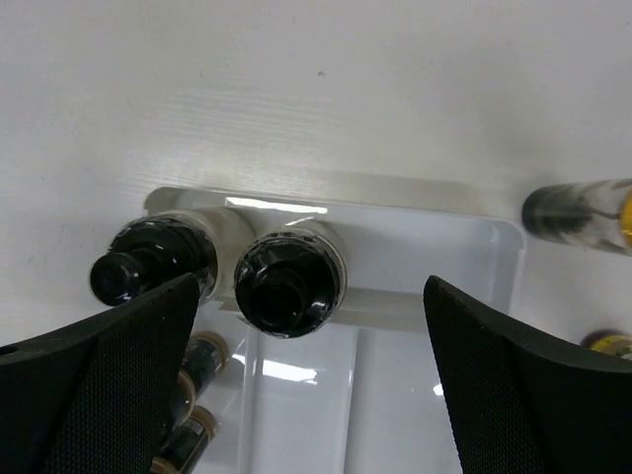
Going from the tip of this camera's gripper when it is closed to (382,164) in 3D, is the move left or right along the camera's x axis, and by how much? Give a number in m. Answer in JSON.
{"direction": "right", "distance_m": 0.051}

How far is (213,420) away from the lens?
326 mm

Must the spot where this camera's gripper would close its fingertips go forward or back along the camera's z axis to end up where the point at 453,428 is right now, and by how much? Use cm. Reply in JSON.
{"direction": "back", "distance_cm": 3.4}

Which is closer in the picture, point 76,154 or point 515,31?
point 515,31

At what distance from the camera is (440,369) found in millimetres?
126

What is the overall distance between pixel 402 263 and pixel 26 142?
0.330 meters

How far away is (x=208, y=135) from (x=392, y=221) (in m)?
0.162

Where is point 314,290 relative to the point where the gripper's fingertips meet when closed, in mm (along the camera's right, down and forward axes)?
(1, 9, 46)

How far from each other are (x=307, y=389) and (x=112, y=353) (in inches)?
9.93

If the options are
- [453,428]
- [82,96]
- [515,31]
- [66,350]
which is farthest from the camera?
[82,96]

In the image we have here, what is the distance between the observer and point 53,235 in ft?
1.079

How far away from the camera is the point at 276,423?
323 mm

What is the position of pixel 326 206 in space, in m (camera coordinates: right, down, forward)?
(0.001, -0.022, 0.307)

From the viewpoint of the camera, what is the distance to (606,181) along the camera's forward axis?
0.220m

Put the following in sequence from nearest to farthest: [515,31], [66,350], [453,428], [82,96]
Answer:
[66,350] → [453,428] → [515,31] → [82,96]

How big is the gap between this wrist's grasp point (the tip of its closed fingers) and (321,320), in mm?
57

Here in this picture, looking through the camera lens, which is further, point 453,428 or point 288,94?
point 288,94

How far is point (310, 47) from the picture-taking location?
300 millimetres

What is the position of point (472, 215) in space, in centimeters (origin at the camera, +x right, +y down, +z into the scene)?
(11.2, -1.4, 29.5)

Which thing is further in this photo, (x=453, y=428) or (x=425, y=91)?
(x=425, y=91)

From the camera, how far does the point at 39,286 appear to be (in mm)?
334

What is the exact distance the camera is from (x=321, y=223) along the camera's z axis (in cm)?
30.8

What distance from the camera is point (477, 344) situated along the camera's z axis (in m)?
0.096

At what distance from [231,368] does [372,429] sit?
12.7cm

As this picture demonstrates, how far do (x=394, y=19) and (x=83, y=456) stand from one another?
31.7cm

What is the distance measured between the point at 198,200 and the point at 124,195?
0.065 metres

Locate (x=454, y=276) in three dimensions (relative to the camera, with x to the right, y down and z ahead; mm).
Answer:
(102, 33, 303)
